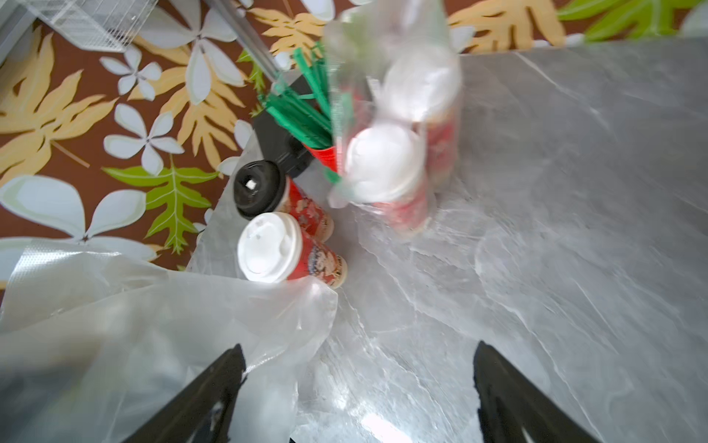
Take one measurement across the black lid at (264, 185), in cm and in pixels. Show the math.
True span ≈ 8.0 cm
Edges: (233, 197), (285, 178)
Span in pixels = sqrt((285 - 233)^2 + (197 - 178)^2) = 55 px
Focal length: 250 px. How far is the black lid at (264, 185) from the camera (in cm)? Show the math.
Depth = focal length * true span / span in pixels = 250 * 8.0 / 55 = 36.4 cm
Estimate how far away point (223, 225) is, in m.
0.638
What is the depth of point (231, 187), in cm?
67.8
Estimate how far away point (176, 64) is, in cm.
58.6
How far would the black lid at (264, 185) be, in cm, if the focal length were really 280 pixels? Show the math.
Depth = focal length * true span / span in pixels = 280 * 8.0 / 55 = 40.7 cm
